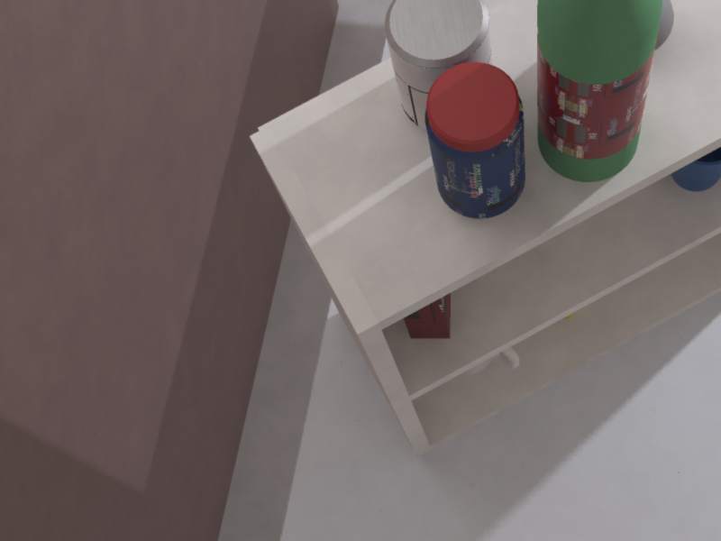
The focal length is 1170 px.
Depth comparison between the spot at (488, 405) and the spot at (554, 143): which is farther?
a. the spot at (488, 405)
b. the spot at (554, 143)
a.

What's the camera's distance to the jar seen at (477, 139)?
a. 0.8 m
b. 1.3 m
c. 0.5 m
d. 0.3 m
a.

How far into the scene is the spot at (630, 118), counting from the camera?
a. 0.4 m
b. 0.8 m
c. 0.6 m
b.

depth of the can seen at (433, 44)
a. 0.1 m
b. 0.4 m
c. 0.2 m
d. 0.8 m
d.

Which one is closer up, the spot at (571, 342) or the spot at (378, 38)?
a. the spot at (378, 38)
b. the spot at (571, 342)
b.

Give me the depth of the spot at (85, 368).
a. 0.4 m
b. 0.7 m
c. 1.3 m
c.

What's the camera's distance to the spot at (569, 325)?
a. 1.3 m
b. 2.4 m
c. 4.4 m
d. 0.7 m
a.

